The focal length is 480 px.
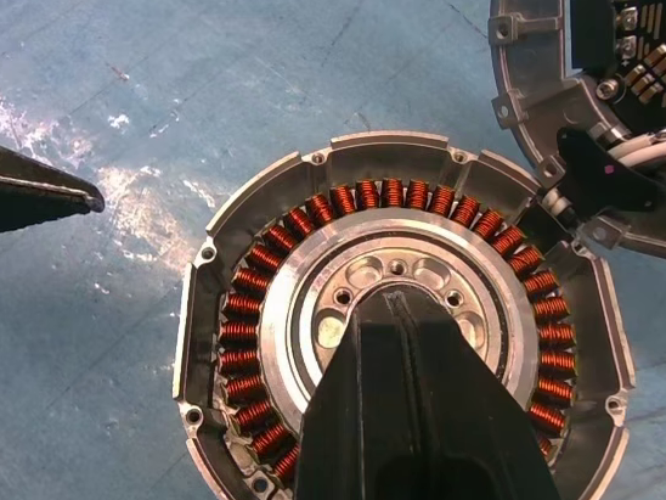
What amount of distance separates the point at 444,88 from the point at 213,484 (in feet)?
0.459

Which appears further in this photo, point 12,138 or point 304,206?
point 12,138

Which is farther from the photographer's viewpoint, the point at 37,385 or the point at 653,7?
the point at 37,385

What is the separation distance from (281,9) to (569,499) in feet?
0.579

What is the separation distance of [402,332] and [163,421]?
0.081m

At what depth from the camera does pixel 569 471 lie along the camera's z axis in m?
0.094

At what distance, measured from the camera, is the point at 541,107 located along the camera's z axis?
10.7cm

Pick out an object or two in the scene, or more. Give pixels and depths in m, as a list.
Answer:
- motor housing (310,282): 0.109 m

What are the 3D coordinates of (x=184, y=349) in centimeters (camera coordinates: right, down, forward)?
(-3.0, 2.0, 9.7)

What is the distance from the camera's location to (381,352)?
0.230ft

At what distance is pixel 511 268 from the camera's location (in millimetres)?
111

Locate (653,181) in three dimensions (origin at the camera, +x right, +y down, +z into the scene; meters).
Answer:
(0.062, -0.013, 0.091)

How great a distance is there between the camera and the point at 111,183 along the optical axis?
0.151m

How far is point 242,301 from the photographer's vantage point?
4.27 inches

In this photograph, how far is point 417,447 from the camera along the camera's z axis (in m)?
0.056

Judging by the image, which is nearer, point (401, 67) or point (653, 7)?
point (653, 7)

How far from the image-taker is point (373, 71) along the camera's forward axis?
0.167m

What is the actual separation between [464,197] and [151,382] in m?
0.096
